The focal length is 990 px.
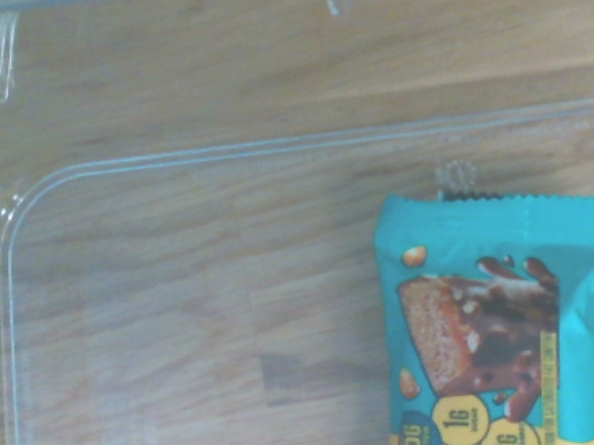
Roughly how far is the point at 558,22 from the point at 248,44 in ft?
0.255

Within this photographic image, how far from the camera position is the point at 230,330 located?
0.246 m

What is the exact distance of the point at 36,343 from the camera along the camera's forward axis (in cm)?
25.4

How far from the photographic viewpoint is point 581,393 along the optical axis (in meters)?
0.214

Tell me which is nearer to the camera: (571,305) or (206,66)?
(571,305)

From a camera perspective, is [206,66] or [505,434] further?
[206,66]

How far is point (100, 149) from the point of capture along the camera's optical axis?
0.257 meters

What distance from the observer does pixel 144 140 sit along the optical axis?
10.05 inches

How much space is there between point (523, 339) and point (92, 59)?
129 mm

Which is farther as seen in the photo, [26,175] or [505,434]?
[26,175]

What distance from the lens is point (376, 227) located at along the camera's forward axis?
243 millimetres

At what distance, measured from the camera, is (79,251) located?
25.5cm

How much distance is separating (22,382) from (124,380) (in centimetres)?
2.7

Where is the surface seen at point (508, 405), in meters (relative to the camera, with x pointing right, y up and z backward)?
(0.046, -0.040, -0.215)

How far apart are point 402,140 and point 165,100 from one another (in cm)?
6.2

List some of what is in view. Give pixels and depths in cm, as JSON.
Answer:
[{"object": "container", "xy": [7, 328], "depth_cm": 25.5}, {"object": "protein bar", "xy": [496, 409], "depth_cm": 21.6}]

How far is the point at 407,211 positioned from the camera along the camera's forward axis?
0.225m

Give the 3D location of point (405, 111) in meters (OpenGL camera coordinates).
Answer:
(0.027, 0.028, -0.246)
